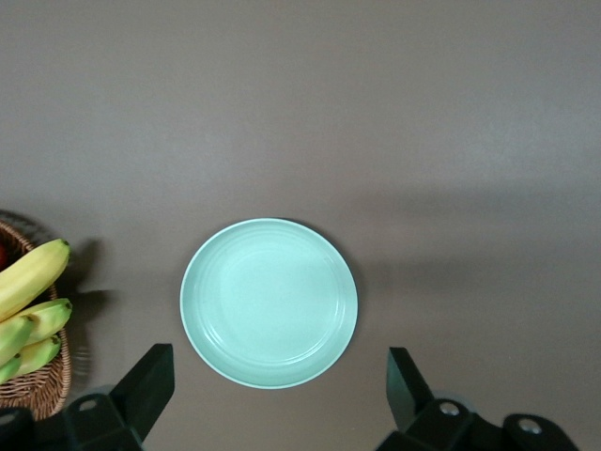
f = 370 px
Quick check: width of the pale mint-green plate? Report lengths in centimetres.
19.9

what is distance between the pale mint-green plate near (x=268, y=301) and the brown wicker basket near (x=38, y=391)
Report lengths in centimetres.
30.5

